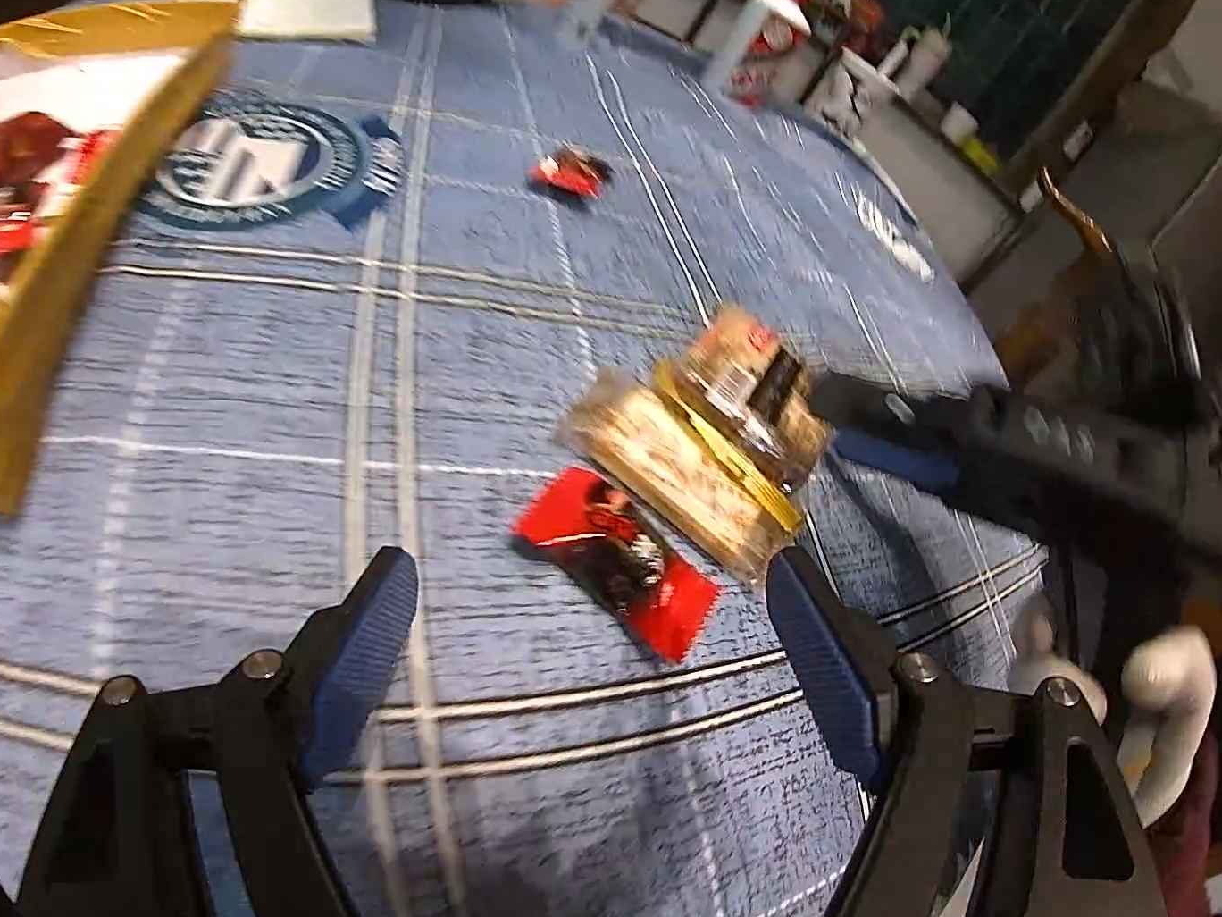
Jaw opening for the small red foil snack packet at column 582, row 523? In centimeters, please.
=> 2.6 centimetres.
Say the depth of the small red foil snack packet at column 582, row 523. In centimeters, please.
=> 15.4 centimetres.
